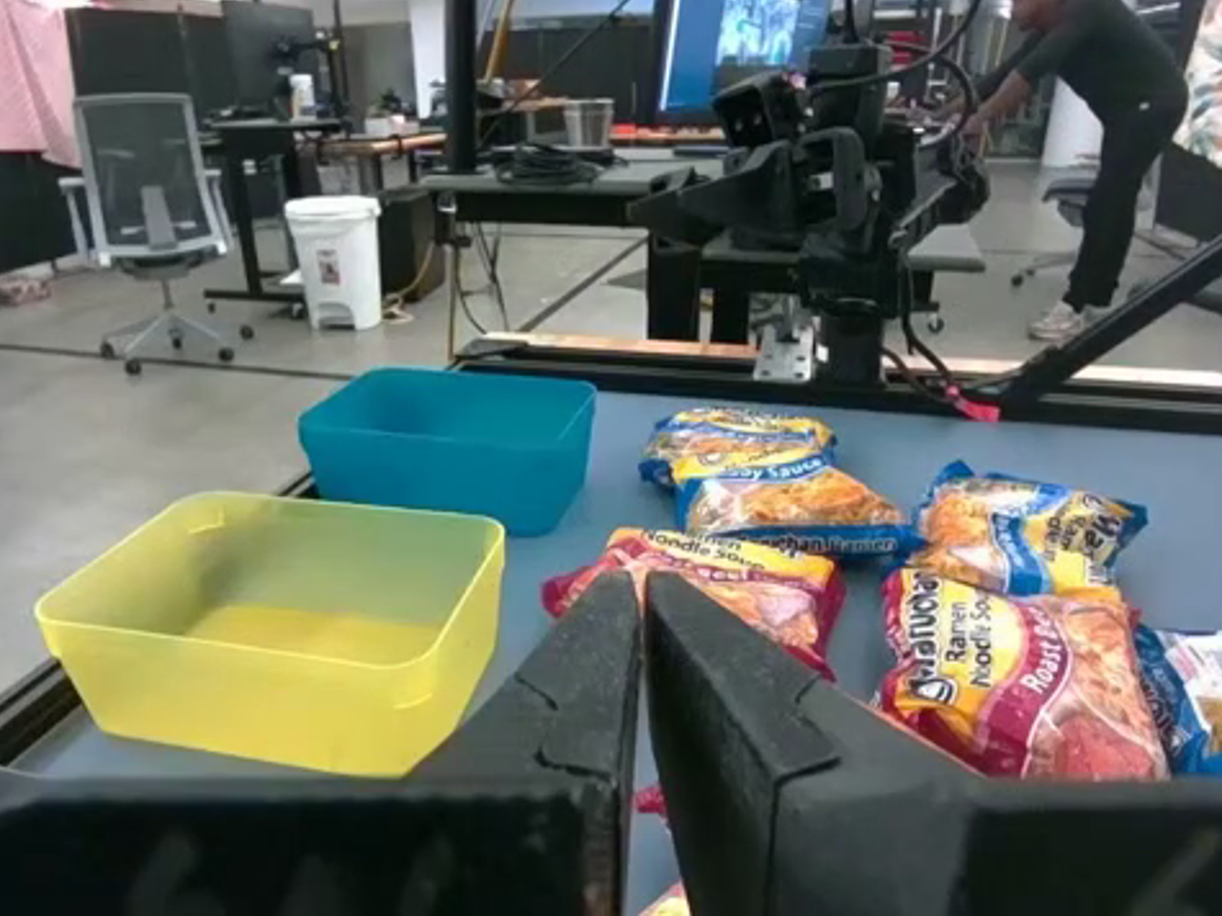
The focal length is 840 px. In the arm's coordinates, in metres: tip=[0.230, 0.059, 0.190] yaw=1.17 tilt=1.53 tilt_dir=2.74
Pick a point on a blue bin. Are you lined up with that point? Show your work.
Blue bin: pixel (513, 454)
Where the gripper would land if lowered vertically: below the picture
Error right in the picture ≈ -0.047 m
Error up in the picture ≈ 0.379 m
Picture right, in the arm's axes = (cos(yaw), sin(yaw)) = (cos(1.17), sin(1.17)) = (0.390, 0.921)
Picture up, in the arm's axes = (-sin(yaw), cos(yaw)) = (-0.921, 0.390)
Move = error right * picture right + error up * picture up = -0.047 * (0.390, 0.921) + 0.379 * (-0.921, 0.390) = (-0.367, 0.105) m
New position = tip + move = (0.230, 0.059) + (-0.367, 0.105) = (-0.137, 0.164) m
Distance to move = sqrt((-0.367)^2 + 0.105^2) = 0.382 m
Lined up (within 0.02 m)? 0.382 >= 0.02, so no
